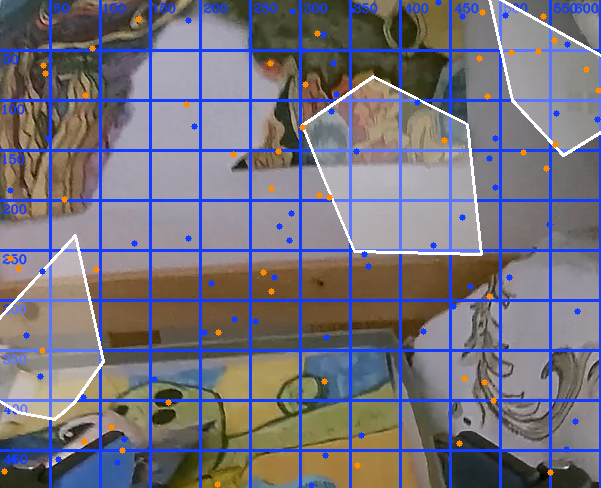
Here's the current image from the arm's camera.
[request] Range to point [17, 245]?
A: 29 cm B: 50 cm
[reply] B
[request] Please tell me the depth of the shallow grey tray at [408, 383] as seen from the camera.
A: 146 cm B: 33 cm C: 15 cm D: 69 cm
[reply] B
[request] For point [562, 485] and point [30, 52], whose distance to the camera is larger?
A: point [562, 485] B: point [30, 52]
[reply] B
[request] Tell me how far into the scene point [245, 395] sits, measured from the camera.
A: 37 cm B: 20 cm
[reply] A
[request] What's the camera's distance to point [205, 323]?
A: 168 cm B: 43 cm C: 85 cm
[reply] B
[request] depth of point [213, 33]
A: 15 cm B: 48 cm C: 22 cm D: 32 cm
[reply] B
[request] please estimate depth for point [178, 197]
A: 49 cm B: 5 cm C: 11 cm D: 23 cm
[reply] A
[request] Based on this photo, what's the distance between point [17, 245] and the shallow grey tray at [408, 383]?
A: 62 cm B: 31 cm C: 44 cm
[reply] C
